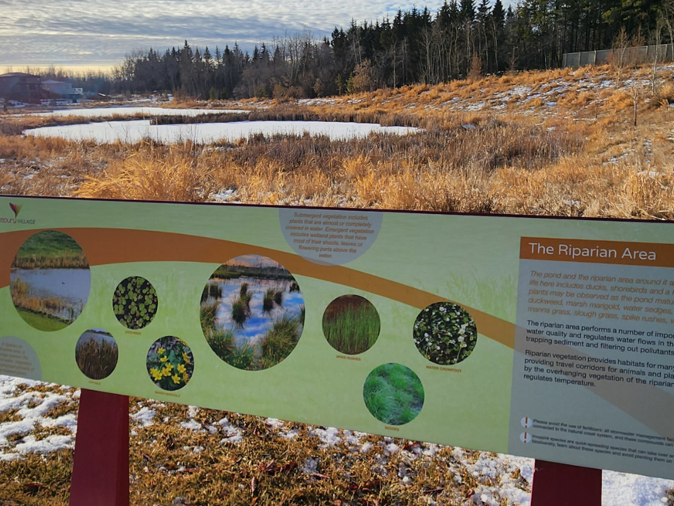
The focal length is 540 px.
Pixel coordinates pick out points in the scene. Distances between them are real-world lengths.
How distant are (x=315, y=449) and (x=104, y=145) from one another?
47.9 ft

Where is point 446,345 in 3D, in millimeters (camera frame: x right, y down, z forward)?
(330, 278, 1623)

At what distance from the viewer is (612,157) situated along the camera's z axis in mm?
10892

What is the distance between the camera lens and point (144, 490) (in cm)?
252

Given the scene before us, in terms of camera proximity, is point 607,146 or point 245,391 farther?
point 607,146

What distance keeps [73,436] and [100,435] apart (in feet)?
3.88

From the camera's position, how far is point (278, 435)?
9.81 feet

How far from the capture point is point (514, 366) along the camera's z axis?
1.55m

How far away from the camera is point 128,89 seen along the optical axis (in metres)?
39.2

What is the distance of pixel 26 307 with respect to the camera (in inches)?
81.1

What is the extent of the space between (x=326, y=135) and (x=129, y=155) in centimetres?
632

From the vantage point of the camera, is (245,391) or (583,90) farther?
(583,90)

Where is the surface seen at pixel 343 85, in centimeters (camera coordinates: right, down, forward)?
(46, -1215, 3888)

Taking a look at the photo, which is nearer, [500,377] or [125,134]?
[500,377]

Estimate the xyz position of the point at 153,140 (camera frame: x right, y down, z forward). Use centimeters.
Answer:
(-453, -278, 1319)

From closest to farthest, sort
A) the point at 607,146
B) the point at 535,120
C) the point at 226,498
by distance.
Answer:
the point at 226,498 → the point at 607,146 → the point at 535,120

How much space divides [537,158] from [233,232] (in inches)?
393

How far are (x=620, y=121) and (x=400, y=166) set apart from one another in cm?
1196

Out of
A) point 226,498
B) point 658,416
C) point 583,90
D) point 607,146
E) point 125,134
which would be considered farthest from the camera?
point 583,90

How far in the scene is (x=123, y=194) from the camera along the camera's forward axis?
21.1ft

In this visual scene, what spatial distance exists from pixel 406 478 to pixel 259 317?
1.33 m

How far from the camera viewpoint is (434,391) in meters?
1.63

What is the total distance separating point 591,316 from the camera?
1505mm
